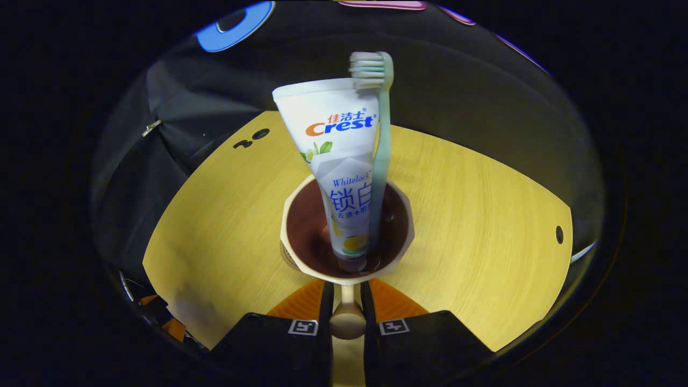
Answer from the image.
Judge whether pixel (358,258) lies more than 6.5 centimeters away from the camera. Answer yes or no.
Yes.

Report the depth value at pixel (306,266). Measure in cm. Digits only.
9.9

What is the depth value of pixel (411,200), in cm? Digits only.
25.7

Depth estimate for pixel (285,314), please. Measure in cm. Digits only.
7.2

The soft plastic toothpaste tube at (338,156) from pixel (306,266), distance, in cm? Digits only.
7.6

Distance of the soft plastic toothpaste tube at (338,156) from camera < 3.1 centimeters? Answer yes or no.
No.

